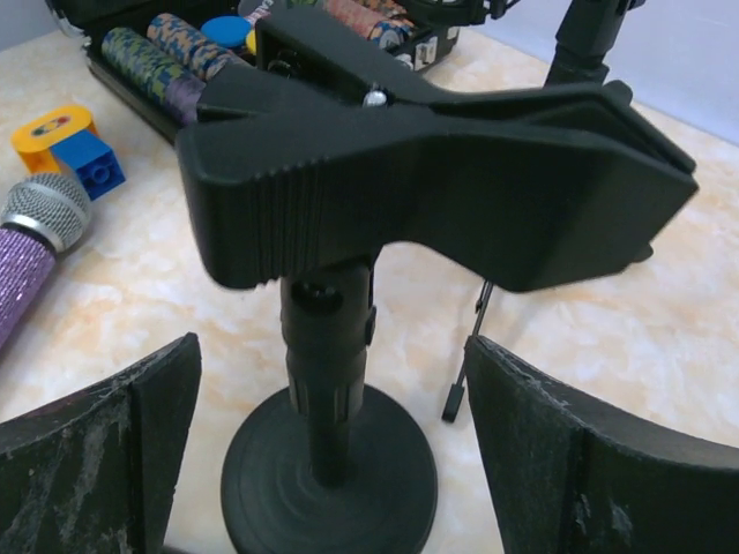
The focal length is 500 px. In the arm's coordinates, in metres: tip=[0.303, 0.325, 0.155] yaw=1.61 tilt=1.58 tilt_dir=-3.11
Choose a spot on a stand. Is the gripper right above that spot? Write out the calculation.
Stand: pixel (329, 470)
Where the gripper would land: (332, 349)
Error right in the image: about -0.001 m
Error up in the image: about -0.002 m
Image right, in the arm's axes = (cos(yaw), sin(yaw)) = (cos(1.61), sin(1.61)) = (-0.039, 0.999)
Image up, in the arm's axes = (-sin(yaw), cos(yaw)) = (-0.999, -0.039)
Move = error right * image right + error up * image up = -0.001 * (-0.039, 0.999) + (-0.002) * (-0.999, -0.039) = (0.002, -0.001) m
Target = tip + move = (0.303, 0.325) + (0.002, -0.001) = (0.305, 0.324) m
Length of the move = sqrt(0.002^2 + (-0.001)^2) = 0.002 m
Lined up (within 0.02 m)? 0.002 < 0.02, so yes
